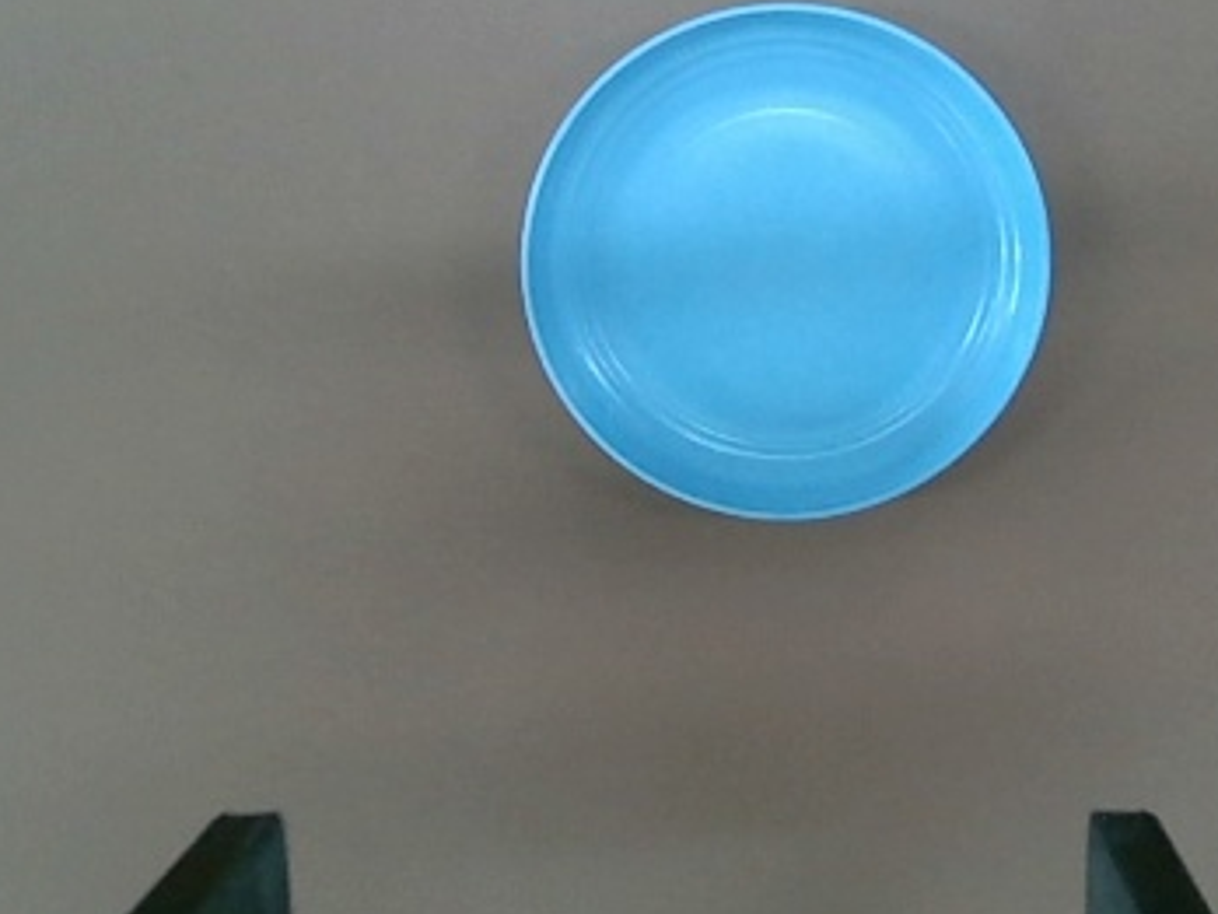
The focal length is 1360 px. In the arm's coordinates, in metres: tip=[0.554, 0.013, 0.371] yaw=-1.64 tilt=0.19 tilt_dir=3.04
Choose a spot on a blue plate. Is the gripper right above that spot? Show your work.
Blue plate: pixel (785, 260)
Where the gripper would land: (754, 223)
Gap right in the image ≈ 0.011 m
Gap up in the image ≈ -0.015 m
Image right, in the arm's axes = (cos(yaw), sin(yaw)) = (cos(-1.64), sin(-1.64)) = (-0.069, -0.998)
Image up, in the arm's axes = (-sin(yaw), cos(yaw)) = (0.998, -0.069)
Move = gap right × image right + gap up × image up = 0.011 × (-0.069, -0.998) + (-0.015) × (0.998, -0.069) = (-0.016, -0.010) m
New position = tip + move = (0.554, 0.013) + (-0.016, -0.010) = (0.538, 0.003) m
Length of the move = √((-0.016)² + (-0.010)²) = 0.019 m
Lined up (within 0.02 m)? 0.019 < 0.02, so yes
